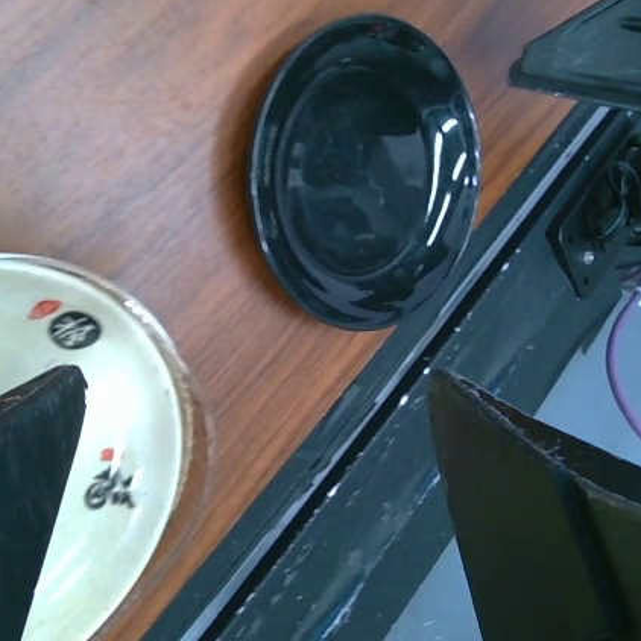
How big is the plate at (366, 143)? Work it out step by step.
Actual span ≈ 14.7 cm
Edges: (364, 15), (364, 328)
Apparent span = 328 − 15 = 313 px
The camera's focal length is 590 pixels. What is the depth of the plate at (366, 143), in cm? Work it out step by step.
Depth = focal length × actual span / apparent span = 590 × 14.7 / 313 = 27.7 cm
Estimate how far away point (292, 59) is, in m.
0.248
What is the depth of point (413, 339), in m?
0.352
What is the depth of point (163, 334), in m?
0.233
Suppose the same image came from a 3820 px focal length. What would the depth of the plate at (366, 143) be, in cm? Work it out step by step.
Depth = focal length × actual span / apparent span = 3820 × 14.7 / 313 = 179.4 cm
